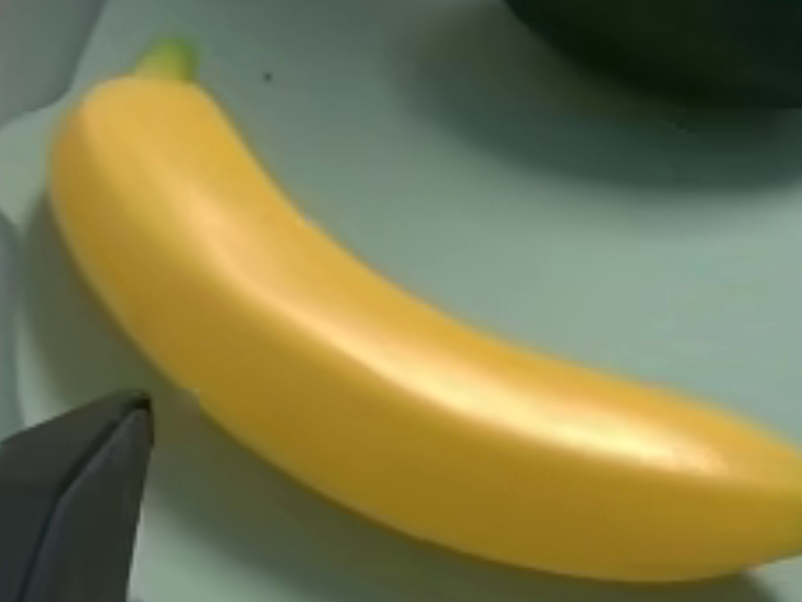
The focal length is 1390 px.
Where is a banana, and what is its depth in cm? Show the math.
Pixel: (499, 449)
Edge pixels: (54, 142), (716, 575)
Size in the image = sqrt((716 - 54)^2 + (575 - 142)^2) = 791 px
Actual size ≈ 13.2 cm
Distance from the camera = focal length * actual size / size in the image = 1390 * 13.2 / 791 = 23.2 cm
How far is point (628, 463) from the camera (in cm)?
21.3
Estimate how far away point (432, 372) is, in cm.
21.7
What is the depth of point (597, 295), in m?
0.271
